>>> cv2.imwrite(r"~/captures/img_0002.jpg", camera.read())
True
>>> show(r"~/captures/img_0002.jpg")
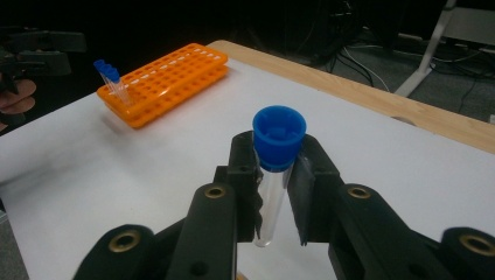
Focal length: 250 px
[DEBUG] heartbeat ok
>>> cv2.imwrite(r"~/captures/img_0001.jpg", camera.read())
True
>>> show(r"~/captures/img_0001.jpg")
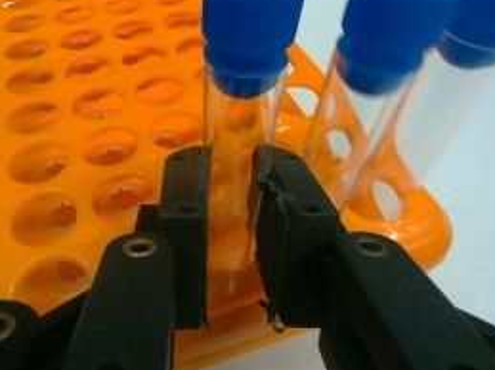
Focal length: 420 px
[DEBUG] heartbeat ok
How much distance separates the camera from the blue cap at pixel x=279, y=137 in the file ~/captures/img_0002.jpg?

8.8 cm

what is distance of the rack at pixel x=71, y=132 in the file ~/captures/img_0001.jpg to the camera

13.0 cm

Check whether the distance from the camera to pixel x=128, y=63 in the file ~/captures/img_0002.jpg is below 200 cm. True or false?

True

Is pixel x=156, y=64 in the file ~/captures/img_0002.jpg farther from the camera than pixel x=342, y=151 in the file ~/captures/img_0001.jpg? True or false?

True

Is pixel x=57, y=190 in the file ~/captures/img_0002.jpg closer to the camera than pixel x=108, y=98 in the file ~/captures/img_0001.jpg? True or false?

False

